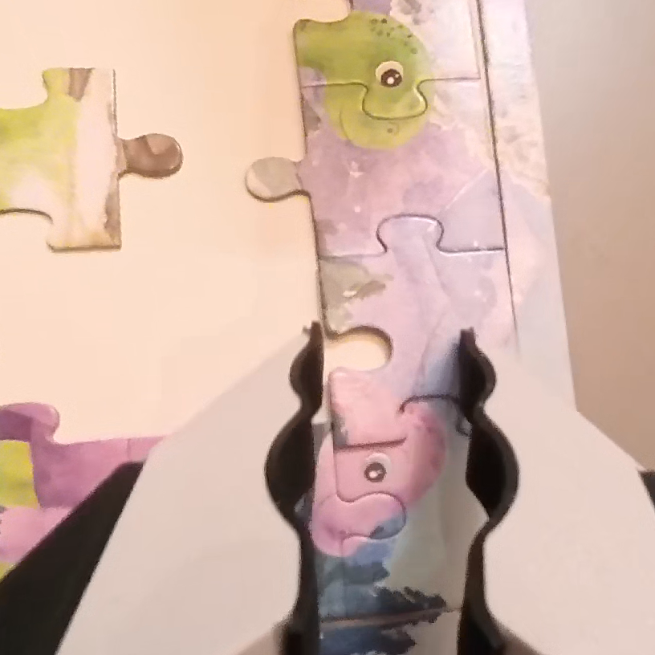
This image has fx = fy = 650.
**Estimate depth: the point at <322, 313>. Tell me briefly.**
The point at <322, 313> sits 160 millimeters from the camera.

**Let me know the depth of the point at <636, 71>. Use a full sentence.**
As far as I can tell, the point at <636, 71> is 173 millimeters from the camera.

**Depth check: is the point at <191, 3> in front of the point at <190, 644> from the camera's point of view? Reply YES or NO.**
NO

**Checking: how far is the point at <104, 528> from my camera right now? Tell me briefly.**
The point at <104, 528> sits 84 millimeters from the camera.

**Depth reading at the point at <52, 469>? Use a full sentence.**
The photo places the point at <52, 469> at a depth of 152 millimeters.

**If you stretched a string from the point at <103, 339> straight to the point at <190, 644>, how long would it be? Use a full sentence.**
Going straight from the point at <103, 339> to the point at <190, 644> covers 103 millimeters.

**what's the real distance the point at <104, 528> to the point at <322, 313>
Use a full sentence.**
Between the point at <104, 528> and the point at <322, 313>, the distance is 85 millimeters.

**distance from camera to the point at <103, 339>? Use a full sentence.**
In this image, the depth of the point at <103, 339> is roughly 159 millimeters.

